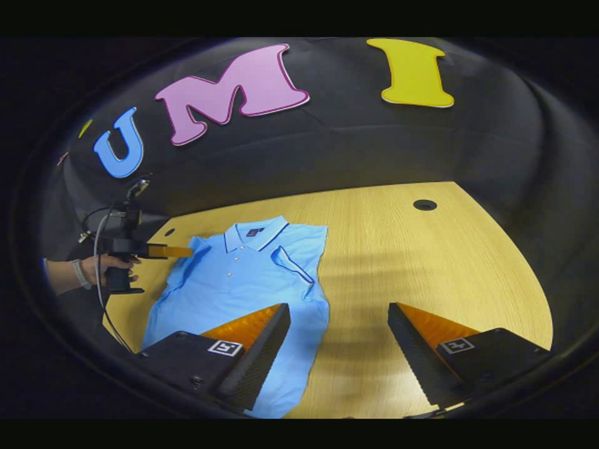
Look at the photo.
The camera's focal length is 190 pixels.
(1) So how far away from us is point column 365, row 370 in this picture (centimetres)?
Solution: 15.3
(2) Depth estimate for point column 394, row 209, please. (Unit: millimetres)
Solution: 399
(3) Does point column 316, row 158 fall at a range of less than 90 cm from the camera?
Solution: yes
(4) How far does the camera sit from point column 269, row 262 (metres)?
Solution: 0.371
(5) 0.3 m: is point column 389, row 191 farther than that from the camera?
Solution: yes
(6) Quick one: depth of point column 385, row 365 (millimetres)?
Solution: 149
